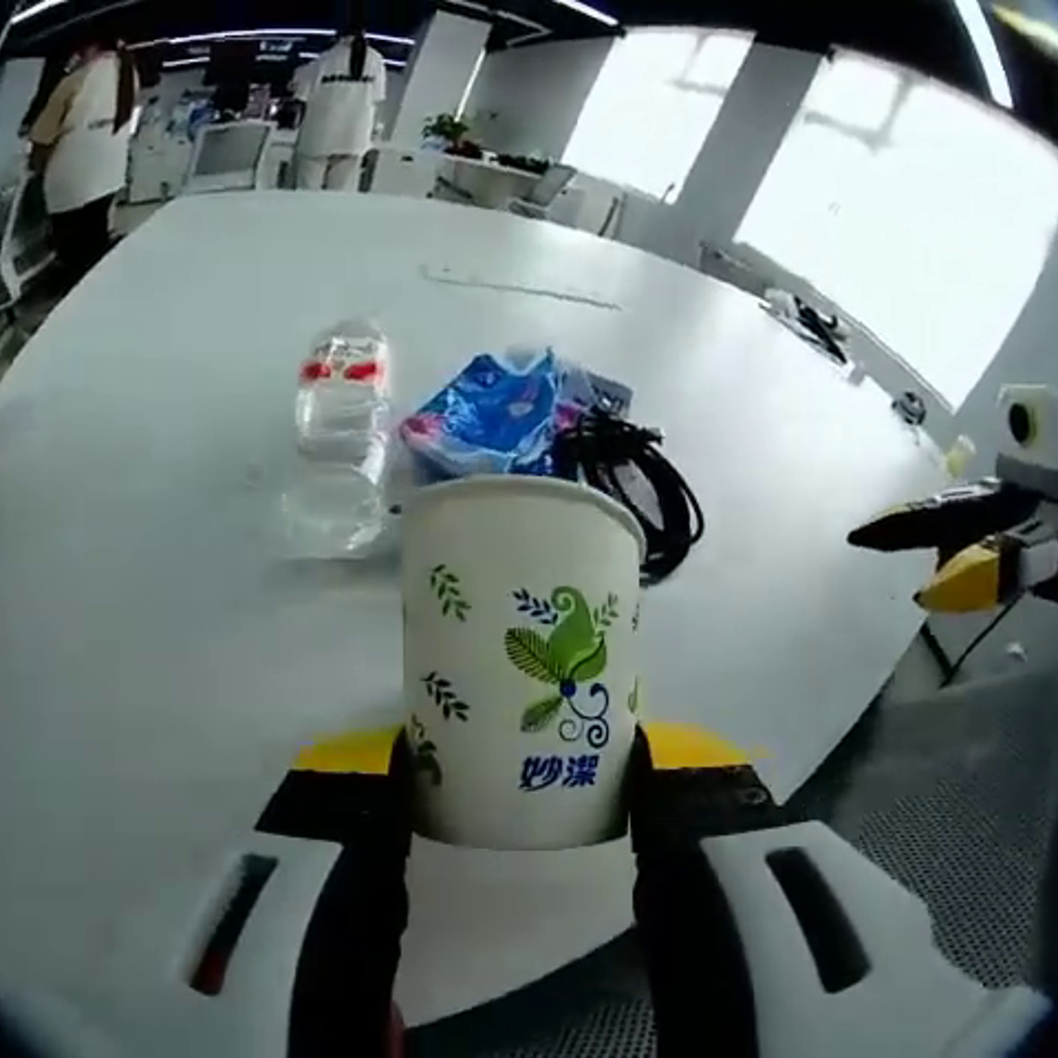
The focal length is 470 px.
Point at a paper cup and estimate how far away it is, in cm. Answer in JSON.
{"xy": [519, 563], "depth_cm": 9.5}
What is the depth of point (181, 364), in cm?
25.5
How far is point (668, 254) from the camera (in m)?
1.56
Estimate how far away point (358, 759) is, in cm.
8.7
